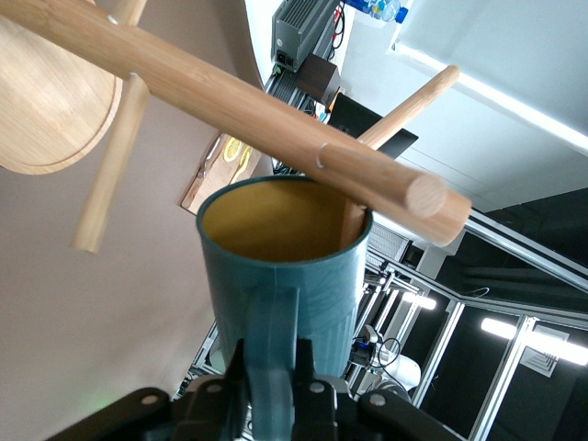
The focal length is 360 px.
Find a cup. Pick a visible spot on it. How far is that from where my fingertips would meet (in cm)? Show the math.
Where the fingertips would meet: pixel (274, 359), depth ≈ 16.4 cm
Cup: pixel (282, 280), depth ≈ 13.3 cm
Forward = object depth - fingertip depth = 13.3 - 16.4 = -3.1 cm
Right of the fingertips ≈ 0.5 cm
Down from the fingertips ≈ -4.1 cm
Straight-line distance = √(forward² + right² + down²) = √((-3.1)² + 0.5² + (-4.1)²) = 5.2 cm
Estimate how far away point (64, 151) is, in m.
0.314
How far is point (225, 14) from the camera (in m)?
0.475
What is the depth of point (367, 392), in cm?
11.3
